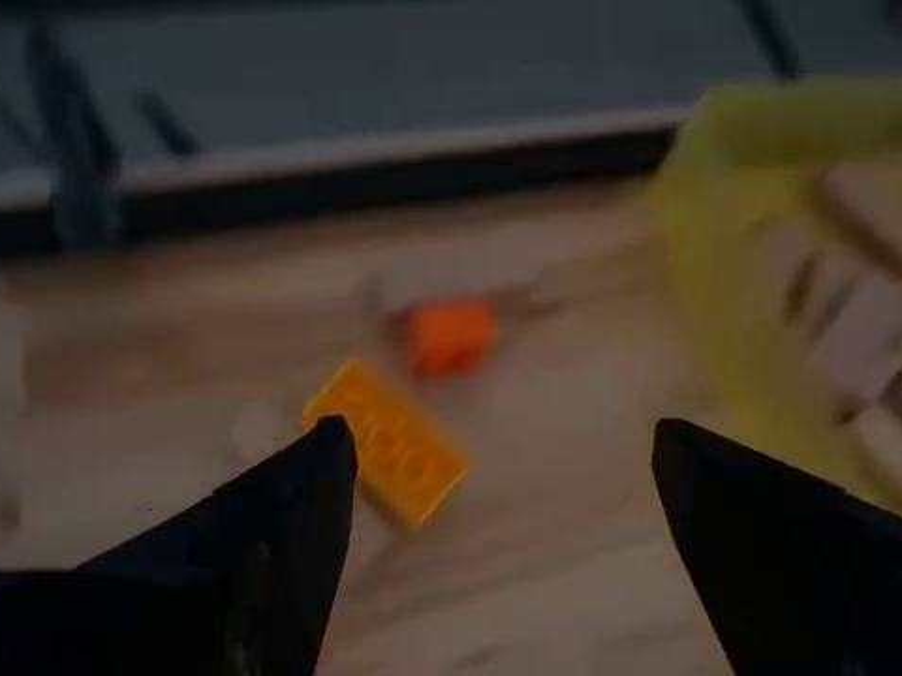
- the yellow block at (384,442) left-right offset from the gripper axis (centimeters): 3.9 to the left
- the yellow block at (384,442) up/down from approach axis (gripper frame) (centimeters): 6.4 down
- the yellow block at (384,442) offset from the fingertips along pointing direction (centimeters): 11.7
